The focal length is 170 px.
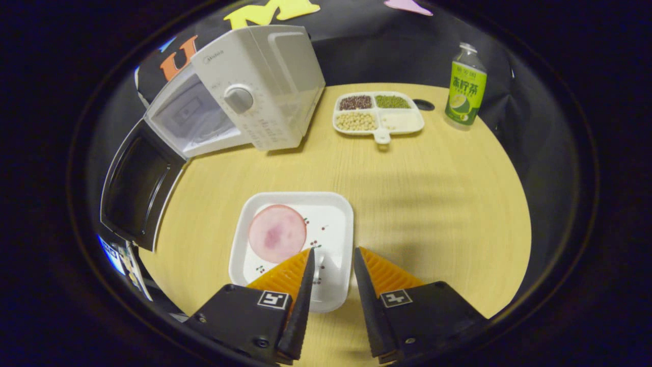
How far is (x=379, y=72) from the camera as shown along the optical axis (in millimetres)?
386

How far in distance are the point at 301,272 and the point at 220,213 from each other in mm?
211

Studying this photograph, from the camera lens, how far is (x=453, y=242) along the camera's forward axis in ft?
0.421

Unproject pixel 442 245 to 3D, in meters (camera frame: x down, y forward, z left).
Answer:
(0.070, 0.131, -0.122)

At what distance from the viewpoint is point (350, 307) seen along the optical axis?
0.394 ft

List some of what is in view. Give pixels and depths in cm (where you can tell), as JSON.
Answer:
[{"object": "white square plate", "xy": [333, 225], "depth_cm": 17.6}, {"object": "round pink slice", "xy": [277, 233], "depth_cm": 18.3}, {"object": "green bottle", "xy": [465, 87]}]

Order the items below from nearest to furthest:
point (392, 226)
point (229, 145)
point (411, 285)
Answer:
point (411, 285) < point (392, 226) < point (229, 145)

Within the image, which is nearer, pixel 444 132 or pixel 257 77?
pixel 257 77

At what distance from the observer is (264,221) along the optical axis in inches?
7.69

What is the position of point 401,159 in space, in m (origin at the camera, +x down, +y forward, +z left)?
(-0.042, 0.200, -0.097)

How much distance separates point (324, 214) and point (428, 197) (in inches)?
4.91

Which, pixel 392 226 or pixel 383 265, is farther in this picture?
pixel 392 226

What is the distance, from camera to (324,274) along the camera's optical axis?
0.147m

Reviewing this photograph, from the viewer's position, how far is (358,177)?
20.3 cm

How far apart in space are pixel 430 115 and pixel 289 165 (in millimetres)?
276

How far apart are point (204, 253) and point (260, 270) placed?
13.4 cm

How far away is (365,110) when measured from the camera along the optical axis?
0.255m

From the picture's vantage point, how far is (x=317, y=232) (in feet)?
0.575
